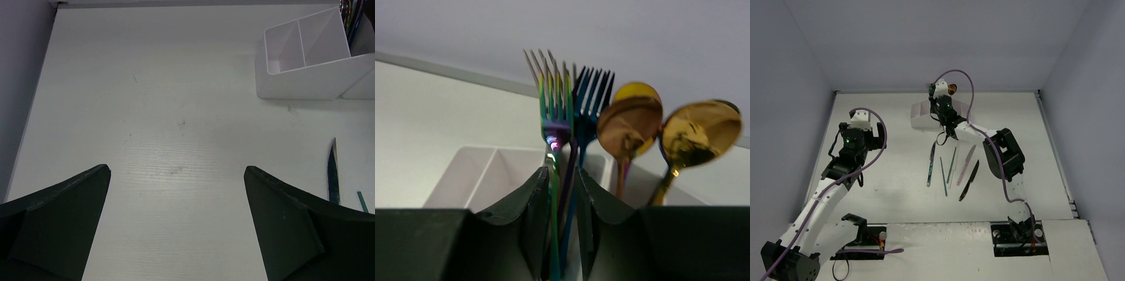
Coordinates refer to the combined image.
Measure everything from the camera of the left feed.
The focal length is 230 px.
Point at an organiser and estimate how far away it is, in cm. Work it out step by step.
Position in the image: (305, 76)
Opposite edges: (313, 13), (315, 98)
Apparent span = √((315 − 313)² + (98 − 13)²) = 85 px
Real span ≈ 13.5 cm
Distance = focal length × real span / apparent span = 230 × 13.5 / 85 = 36.5 cm
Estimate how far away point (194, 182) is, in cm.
36.7
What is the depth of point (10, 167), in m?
0.404
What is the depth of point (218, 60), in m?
0.449
